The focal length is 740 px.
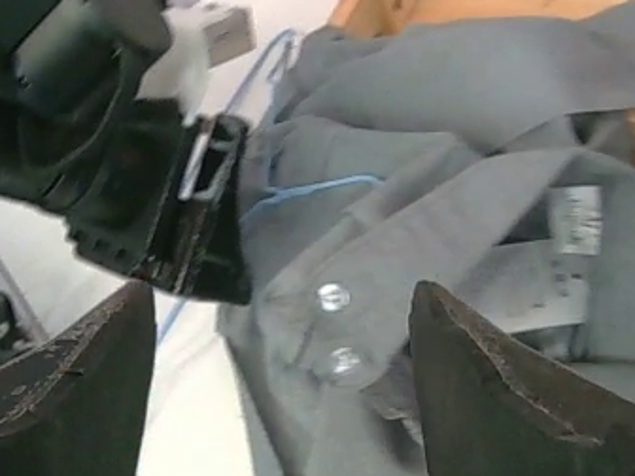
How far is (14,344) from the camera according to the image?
1.765 ft

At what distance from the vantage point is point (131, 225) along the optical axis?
1.179 feet

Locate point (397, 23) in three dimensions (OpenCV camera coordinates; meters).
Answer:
(0.062, -0.167, 0.572)

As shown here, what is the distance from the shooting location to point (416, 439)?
318 mm

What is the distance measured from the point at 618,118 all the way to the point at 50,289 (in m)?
0.425

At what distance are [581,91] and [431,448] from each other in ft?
1.035

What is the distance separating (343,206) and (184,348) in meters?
0.156

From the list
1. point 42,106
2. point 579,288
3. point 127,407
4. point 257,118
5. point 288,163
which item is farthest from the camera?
point 257,118

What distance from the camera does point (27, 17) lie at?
264mm

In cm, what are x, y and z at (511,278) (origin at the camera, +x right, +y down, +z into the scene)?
(9.8, 2.0, 38.0)

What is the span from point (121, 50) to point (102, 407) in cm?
20.0

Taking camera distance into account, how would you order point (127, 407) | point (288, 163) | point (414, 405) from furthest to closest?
point (288, 163) → point (414, 405) → point (127, 407)

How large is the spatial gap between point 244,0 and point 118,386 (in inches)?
24.74

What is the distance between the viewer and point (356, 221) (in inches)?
13.31

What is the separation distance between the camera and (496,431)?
91 mm

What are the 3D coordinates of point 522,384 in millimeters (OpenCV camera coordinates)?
(26, 18, 94)

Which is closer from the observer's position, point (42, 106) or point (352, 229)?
point (42, 106)

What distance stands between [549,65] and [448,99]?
0.058 metres

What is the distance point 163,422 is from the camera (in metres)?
0.468

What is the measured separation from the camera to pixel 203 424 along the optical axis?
45.7 centimetres

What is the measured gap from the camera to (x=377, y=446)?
32.9cm

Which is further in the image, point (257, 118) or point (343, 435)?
point (257, 118)

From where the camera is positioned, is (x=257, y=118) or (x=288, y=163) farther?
(x=257, y=118)
